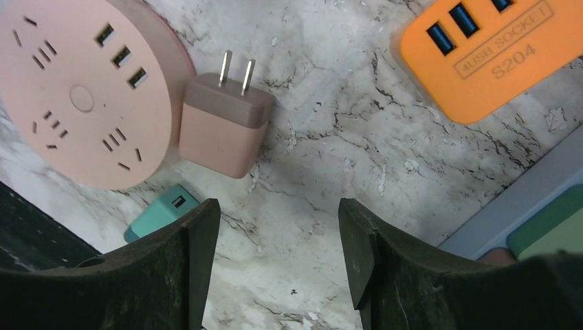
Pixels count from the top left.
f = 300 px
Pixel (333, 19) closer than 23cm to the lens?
yes

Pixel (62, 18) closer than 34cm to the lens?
yes

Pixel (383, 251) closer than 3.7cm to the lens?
no

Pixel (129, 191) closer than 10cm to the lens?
no

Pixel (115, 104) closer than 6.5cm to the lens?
no

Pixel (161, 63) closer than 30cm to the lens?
yes

